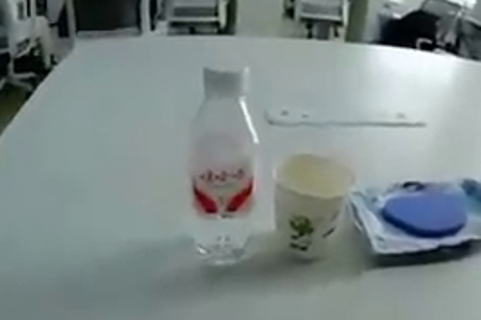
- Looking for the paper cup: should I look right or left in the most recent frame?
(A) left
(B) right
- B
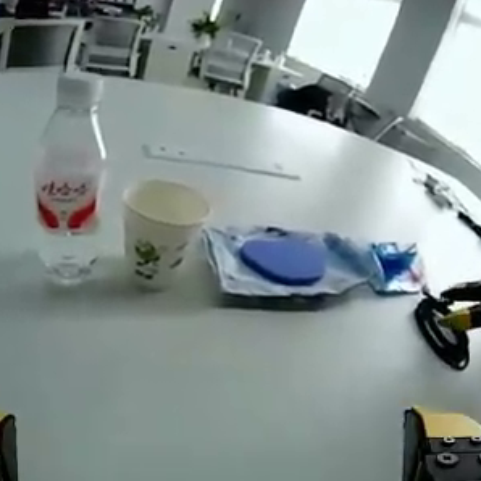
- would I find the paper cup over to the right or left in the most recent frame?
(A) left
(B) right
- A
